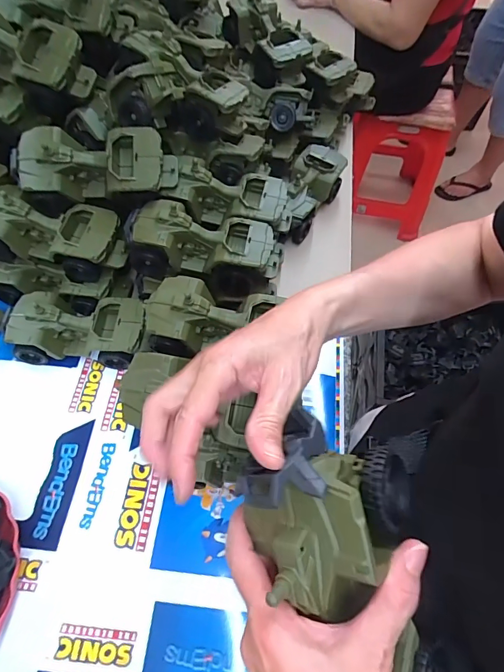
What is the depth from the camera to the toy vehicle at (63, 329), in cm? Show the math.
Edges: (5, 326), (142, 334)
Physical size across the view ≈ 18.4 cm
Apparent size = sqrt((142 - 5)^2 + (334 - 326)^2) = 137 px
Focal length ≈ 410 px
Depth = focal length * physical size / apparent size = 410 * 18.4 / 137 = 55.1 cm
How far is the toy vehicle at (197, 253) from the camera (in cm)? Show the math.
Edges: (124, 227), (281, 265)
Physical size across the view ≈ 20.9 cm
Apparent size = sqrt((281 - 124)^2 + (265 - 227)^2) = 162 px
Depth = focal length * physical size / apparent size = 410 * 20.9 / 162 = 52.9 cm
